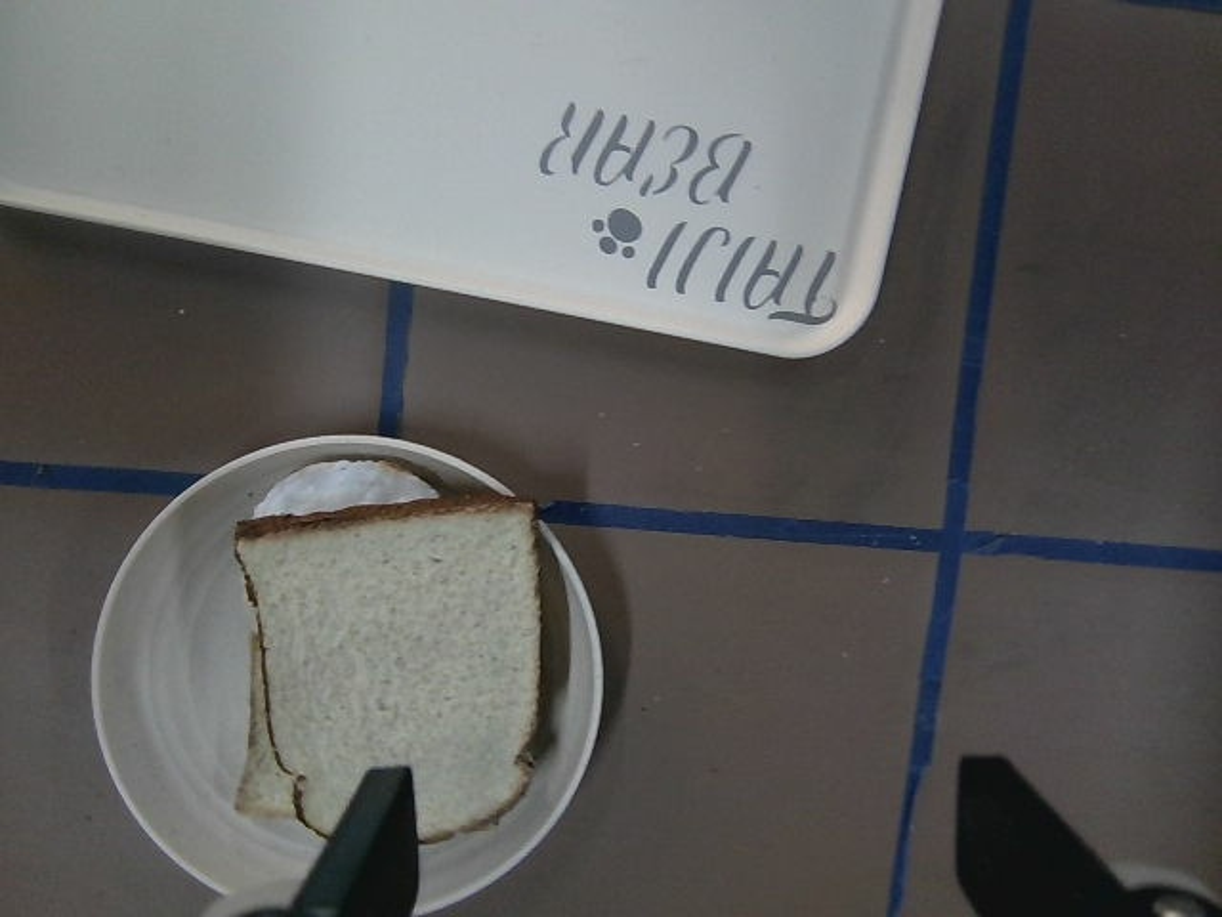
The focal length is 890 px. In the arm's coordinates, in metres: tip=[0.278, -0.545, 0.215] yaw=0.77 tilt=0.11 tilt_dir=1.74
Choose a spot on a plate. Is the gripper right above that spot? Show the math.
Plate: pixel (172, 663)
Spot straight below the gripper: (613, 582)
Offset right in the picture ~ -0.183 m
Offset up in the picture ~ -0.026 m
Picture right, in the arm's axes = (cos(yaw), sin(yaw)) = (cos(0.77), sin(0.77)) = (0.718, 0.696)
Picture up, in the arm's axes = (-sin(yaw), cos(yaw)) = (-0.696, 0.718)
Move = offset right * picture right + offset up * picture up = -0.183 * (0.718, 0.696) + (-0.026) * (-0.696, 0.718) = (-0.113, -0.146) m
Goal = tip + move = (0.278, -0.545) + (-0.113, -0.146) = (0.165, -0.691) m
Distance to move = sqrt((-0.113)**2 + (-0.146)**2) = 0.185 m
Lined up (within 0.02 m)? 0.185 >= 0.02, so no
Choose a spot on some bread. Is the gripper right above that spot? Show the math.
Bread: pixel (396, 610)
Spot straight below the gripper: (613, 582)
Offset right in the picture ~ -0.084 m
Offset up in the picture ~ -0.001 m
Picture right, in the arm's axes = (cos(yaw), sin(yaw)) = (cos(0.77), sin(0.77)) = (0.718, 0.696)
Picture up, in the arm's axes = (-sin(yaw), cos(yaw)) = (-0.696, 0.718)
Move = offset right * picture right + offset up * picture up = -0.084 * (0.718, 0.696) + (-0.001) * (-0.696, 0.718) = (-0.060, -0.059) m
Goal = tip + move = (0.278, -0.545) + (-0.060, -0.059) = (0.218, -0.604) m
Distance to move = sqrt((-0.060)**2 + (-0.059)**2) = 0.084 m
Lined up (within 0.02 m)? 0.084 >= 0.02, so no
